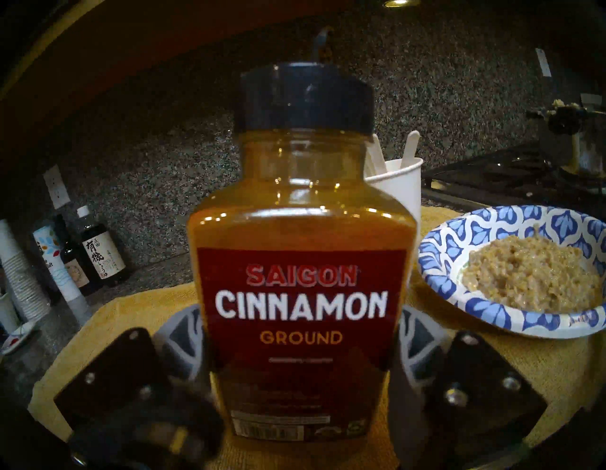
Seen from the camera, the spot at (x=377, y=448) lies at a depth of 0.097 m.
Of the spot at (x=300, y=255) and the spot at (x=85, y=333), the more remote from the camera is the spot at (x=85, y=333).
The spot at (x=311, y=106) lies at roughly 0.066 m from the camera.
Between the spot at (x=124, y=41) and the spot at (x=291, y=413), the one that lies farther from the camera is the spot at (x=124, y=41).
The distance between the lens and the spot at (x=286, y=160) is 0.072 m.
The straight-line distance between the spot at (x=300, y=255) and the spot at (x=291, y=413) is 0.070 m.
